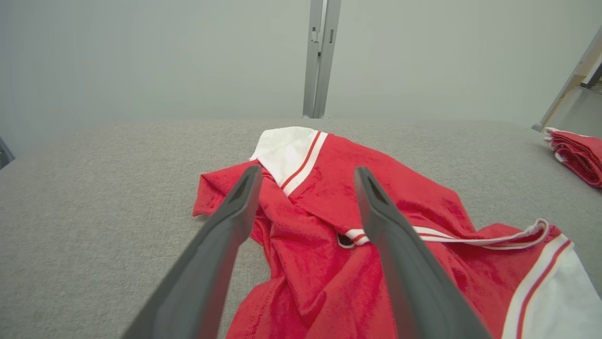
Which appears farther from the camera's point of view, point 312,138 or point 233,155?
point 233,155

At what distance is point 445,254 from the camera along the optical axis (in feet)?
0.587

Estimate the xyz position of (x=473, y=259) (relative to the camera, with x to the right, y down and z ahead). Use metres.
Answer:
(0.158, 0.091, 0.203)

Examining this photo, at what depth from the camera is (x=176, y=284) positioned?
0.057 metres

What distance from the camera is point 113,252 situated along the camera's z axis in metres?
0.200

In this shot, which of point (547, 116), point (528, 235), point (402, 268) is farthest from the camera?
point (547, 116)

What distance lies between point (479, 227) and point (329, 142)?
193mm

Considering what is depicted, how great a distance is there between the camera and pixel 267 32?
0.619 meters

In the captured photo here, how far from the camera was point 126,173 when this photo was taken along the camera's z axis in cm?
28.5

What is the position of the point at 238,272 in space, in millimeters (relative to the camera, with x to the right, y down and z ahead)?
(-53, 96, 194)

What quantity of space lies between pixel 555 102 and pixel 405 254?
1346 millimetres

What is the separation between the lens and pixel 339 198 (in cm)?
22.7

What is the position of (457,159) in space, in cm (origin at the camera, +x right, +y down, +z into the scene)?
(25.1, -0.2, 36.1)

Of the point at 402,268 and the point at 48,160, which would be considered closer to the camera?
the point at 402,268

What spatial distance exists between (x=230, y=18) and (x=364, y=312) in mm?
681

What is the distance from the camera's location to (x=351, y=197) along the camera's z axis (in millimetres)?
228

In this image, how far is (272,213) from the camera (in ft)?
0.624

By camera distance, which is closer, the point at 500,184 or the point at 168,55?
the point at 500,184

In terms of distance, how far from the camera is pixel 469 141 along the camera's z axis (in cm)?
42.2

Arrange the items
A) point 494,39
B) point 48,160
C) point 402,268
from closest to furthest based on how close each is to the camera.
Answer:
point 402,268, point 48,160, point 494,39

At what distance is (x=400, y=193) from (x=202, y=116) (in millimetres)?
675

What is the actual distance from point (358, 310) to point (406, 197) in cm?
11.1

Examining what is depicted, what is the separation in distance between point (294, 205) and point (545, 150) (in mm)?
541
